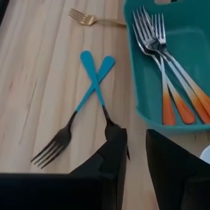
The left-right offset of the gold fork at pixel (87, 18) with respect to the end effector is 7.9 cm left.
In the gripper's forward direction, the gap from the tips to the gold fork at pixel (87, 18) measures 30.7 cm.
